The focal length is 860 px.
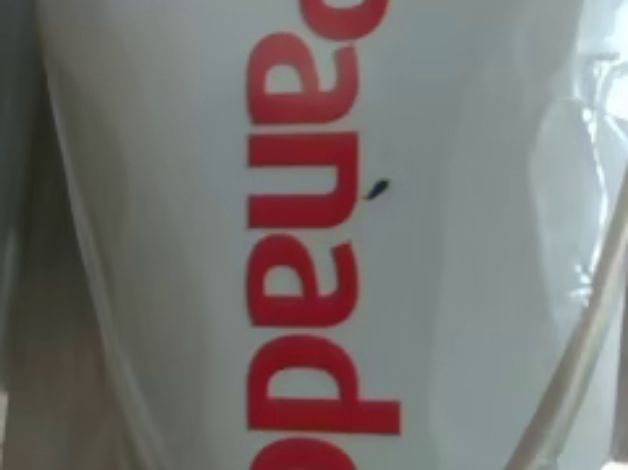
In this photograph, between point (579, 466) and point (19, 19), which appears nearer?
point (579, 466)

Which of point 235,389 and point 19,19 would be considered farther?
point 19,19

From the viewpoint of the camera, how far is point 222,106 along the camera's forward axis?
6.2cm

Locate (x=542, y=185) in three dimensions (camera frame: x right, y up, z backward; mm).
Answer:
(16, 4, -60)

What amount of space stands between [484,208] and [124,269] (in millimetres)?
28

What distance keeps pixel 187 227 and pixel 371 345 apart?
16 mm

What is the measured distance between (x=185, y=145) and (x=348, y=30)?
15 mm

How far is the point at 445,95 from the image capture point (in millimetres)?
60

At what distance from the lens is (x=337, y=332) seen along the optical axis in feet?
0.21

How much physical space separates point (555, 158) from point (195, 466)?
0.04 meters

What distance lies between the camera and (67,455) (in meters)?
0.14

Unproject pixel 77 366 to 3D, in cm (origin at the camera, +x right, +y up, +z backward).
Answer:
(-3.7, -2.1, -13.6)

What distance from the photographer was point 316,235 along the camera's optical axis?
2.45 inches

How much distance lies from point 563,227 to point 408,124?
0.01 metres

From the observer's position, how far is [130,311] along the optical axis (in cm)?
6.7

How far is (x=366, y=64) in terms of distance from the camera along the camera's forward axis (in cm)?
6.0

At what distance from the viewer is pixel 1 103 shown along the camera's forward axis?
120 mm

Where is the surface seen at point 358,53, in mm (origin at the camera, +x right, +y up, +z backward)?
(3, 13, -60)

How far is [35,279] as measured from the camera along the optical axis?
0.13 metres

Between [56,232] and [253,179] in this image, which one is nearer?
[253,179]
